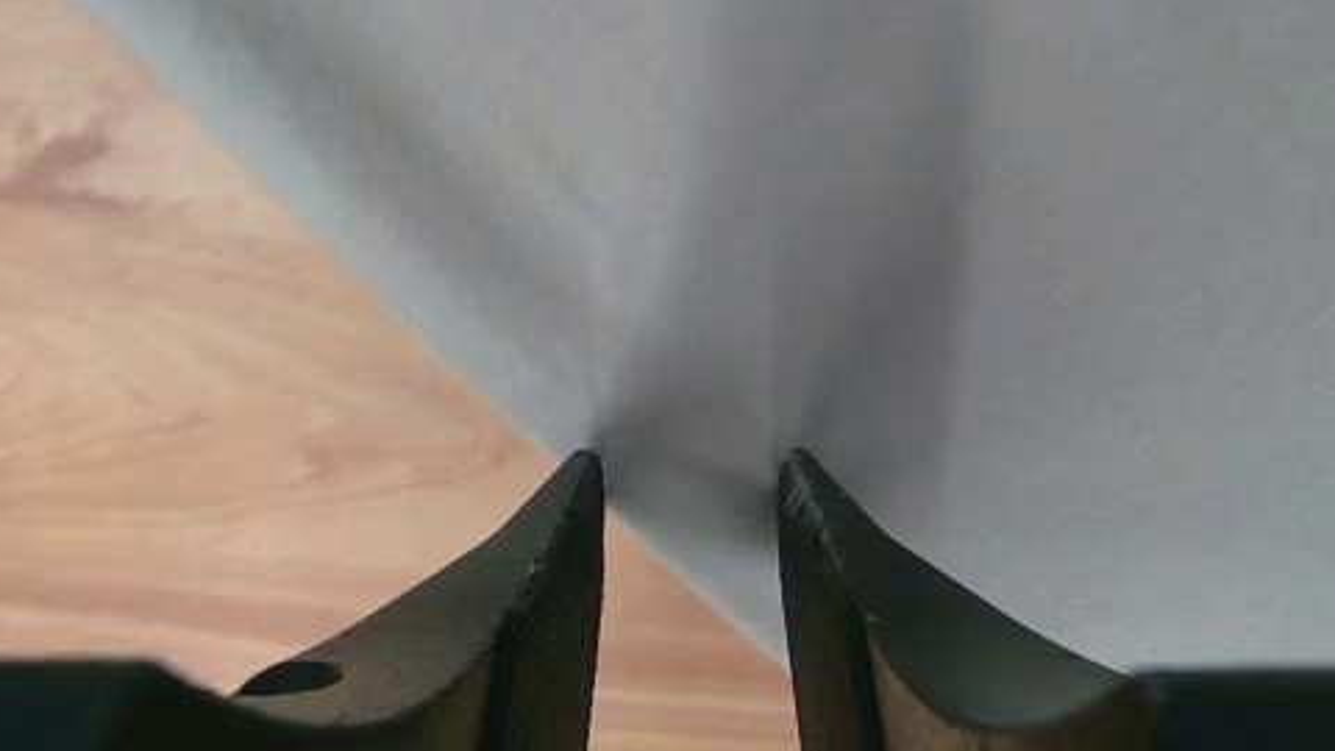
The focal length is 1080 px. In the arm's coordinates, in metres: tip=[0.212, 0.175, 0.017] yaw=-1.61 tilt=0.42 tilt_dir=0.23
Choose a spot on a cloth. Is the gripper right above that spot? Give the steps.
Cloth: at (1036, 101)
Going straight down, the gripper lands at: (696, 474)
Error right in the picture ≈ 0.040 m
Error up in the picture ≈ 0.055 m
Picture right, in the arm's axes = (cos(yaw), sin(yaw)) = (cos(-1.61), sin(-1.61)) = (-0.039, -0.999)
Picture up, in the arm's axes = (-sin(yaw), cos(yaw)) = (0.999, -0.039)
Move = error right · picture right + error up · picture up = 0.040 · (-0.039, -0.999) + 0.055 · (0.999, -0.039) = (0.053, -0.042) m
New position = tip + move = (0.212, 0.175) + (0.053, -0.042) = (0.265, 0.133) m
Distance to move = √(0.053² + (-0.042)²) = 0.068 m
Lined up (within 0.02 m)? 0.068 ≥ 0.02, so no
